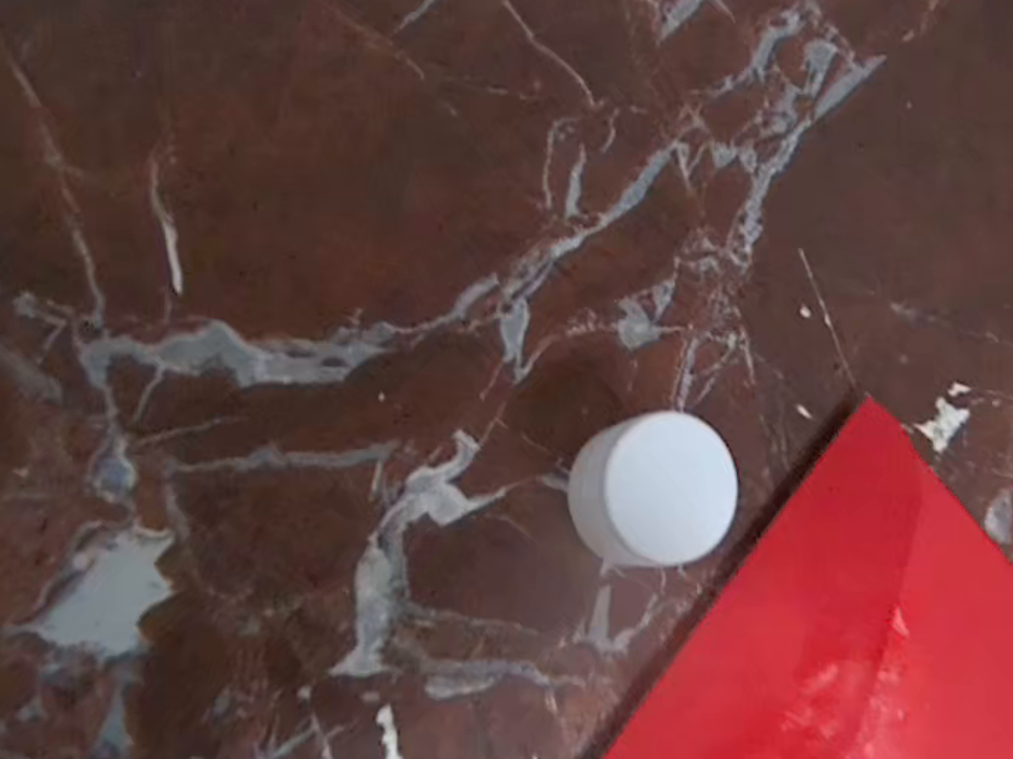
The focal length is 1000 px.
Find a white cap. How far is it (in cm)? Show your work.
Location: (654, 474)
Edge pixels: (654, 414), (654, 564)
Span in the image = 564 - 414 = 150 px
Physical span: about 2.3 cm
Depth = focal length * physical span / span in the image = 1000 * 2.3 / 150 = 15.3 cm
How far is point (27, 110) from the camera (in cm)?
15.3
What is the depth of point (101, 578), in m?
0.152
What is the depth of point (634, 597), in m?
0.182
